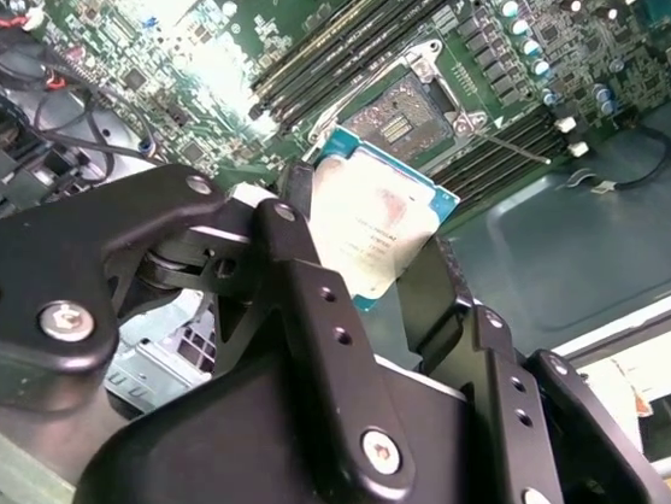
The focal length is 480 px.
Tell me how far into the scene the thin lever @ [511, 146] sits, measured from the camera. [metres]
0.321 m.

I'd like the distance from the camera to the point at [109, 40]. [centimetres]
29.3 cm.

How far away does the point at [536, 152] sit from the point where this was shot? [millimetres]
323 mm.

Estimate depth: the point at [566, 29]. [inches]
11.1 in.

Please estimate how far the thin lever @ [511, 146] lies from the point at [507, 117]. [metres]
0.020 m.

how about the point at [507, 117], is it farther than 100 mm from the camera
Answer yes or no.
Yes.

